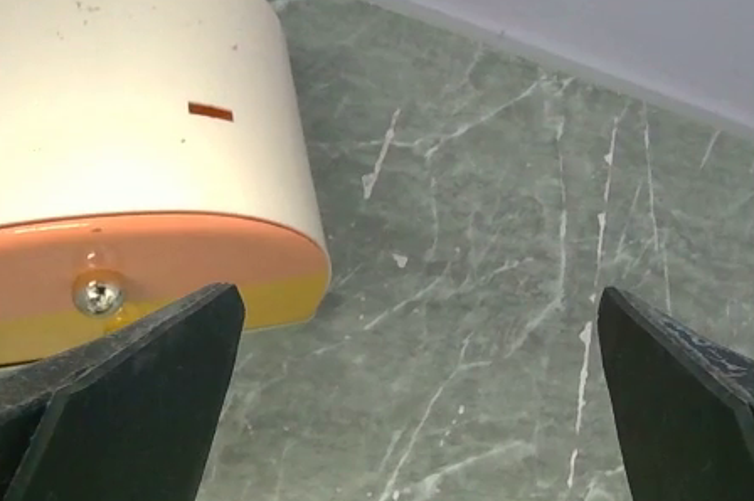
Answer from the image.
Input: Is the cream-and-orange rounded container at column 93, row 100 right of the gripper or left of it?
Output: The cream-and-orange rounded container at column 93, row 100? left.
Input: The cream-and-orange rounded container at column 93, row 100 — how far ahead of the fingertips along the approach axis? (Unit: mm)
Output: Around 147 mm to go.
